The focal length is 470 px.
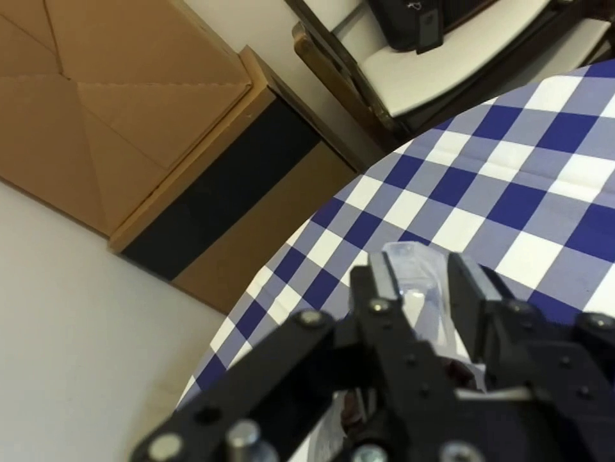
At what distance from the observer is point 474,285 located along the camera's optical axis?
5.62 inches

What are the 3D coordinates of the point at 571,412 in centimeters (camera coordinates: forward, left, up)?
(8.2, -4.7, -3.3)

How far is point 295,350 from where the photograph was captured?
0.349 feet

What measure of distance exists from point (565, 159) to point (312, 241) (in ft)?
1.065

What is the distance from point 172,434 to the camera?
83mm

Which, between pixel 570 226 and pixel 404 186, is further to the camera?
pixel 404 186

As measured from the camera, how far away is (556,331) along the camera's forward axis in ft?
0.394

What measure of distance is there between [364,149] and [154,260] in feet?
2.324

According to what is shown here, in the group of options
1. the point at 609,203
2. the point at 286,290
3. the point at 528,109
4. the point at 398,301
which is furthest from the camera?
the point at 286,290

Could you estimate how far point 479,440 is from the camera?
74 millimetres

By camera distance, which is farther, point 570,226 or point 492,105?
point 492,105

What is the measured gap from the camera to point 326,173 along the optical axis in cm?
118.0

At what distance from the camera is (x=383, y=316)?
122mm

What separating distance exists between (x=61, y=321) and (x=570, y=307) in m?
0.861

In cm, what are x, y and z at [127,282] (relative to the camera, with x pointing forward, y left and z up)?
(114.0, 42.6, -12.2)

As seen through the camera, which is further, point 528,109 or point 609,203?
point 528,109

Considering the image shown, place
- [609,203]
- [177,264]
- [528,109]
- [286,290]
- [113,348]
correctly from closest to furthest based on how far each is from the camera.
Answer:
[609,203] < [528,109] < [286,290] < [113,348] < [177,264]

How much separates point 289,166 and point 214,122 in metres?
0.198

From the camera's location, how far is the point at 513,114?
0.496 meters

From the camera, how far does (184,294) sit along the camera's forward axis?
129.8 cm

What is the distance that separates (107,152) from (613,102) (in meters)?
0.951

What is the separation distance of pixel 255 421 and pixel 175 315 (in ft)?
3.845

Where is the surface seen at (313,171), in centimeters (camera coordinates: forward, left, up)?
(115.1, -1.5, 14.7)
